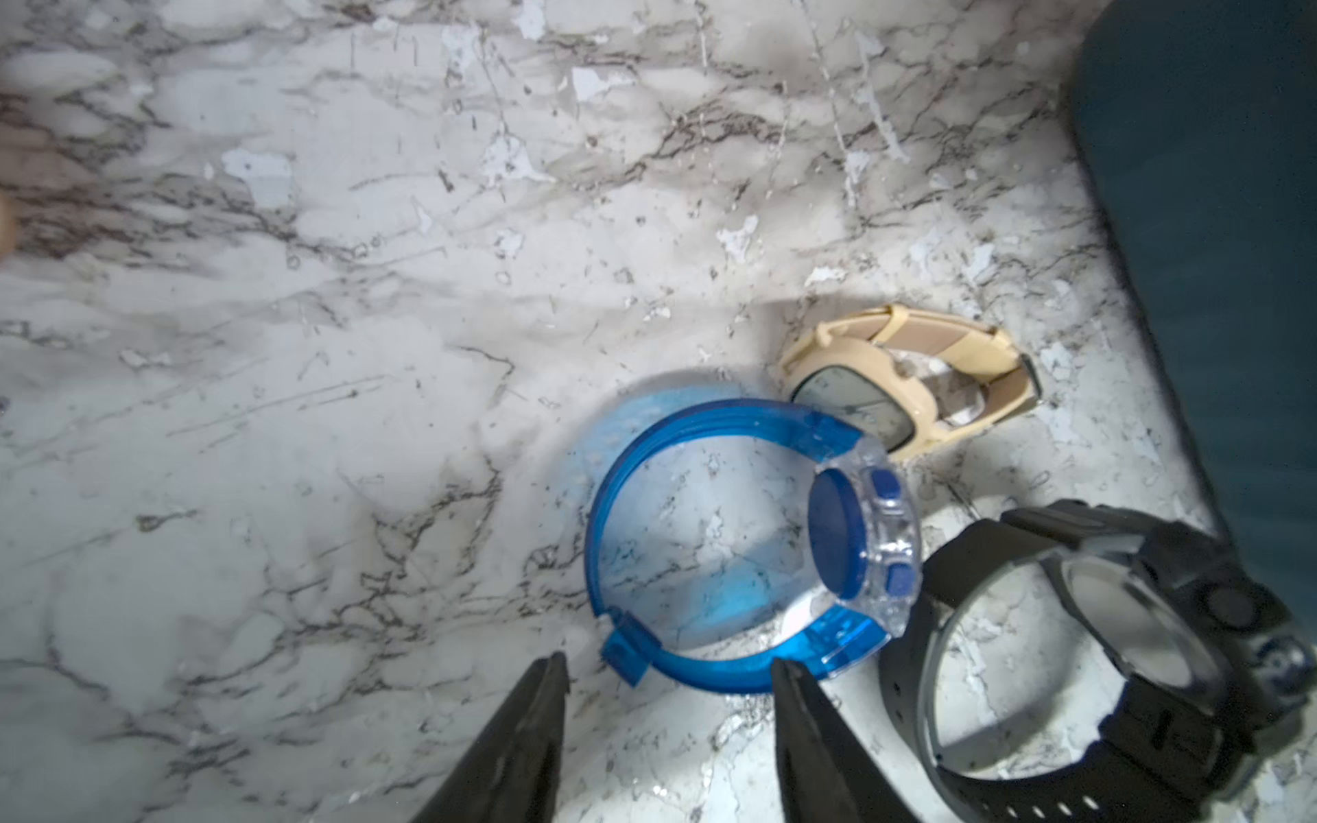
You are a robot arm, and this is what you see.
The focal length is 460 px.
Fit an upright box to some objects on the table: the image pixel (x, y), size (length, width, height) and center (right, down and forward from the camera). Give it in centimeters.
beige watch: [842, 369]; [7.2, 3.6, 3.2]; [7.0, -0.9, 12.4] cm

